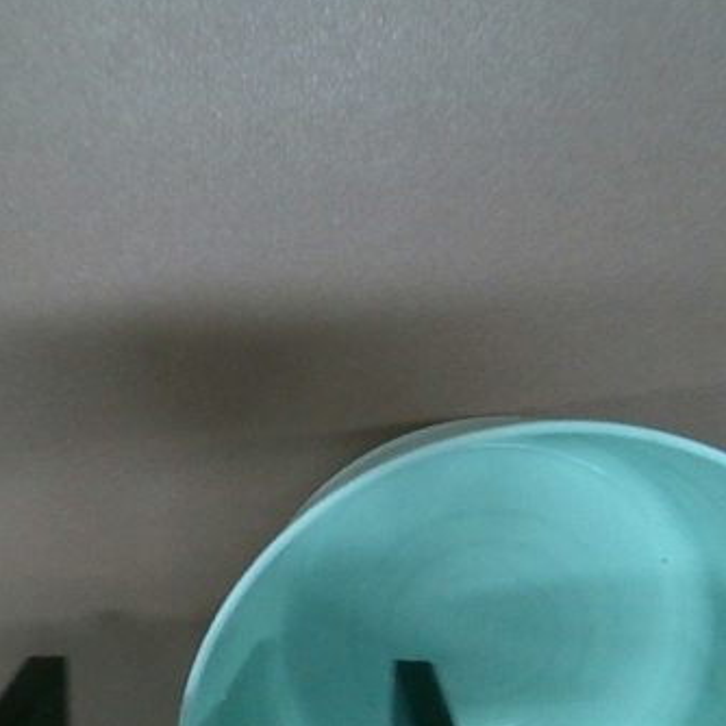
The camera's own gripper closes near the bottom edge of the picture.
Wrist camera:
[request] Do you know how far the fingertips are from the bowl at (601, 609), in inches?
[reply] 3.1
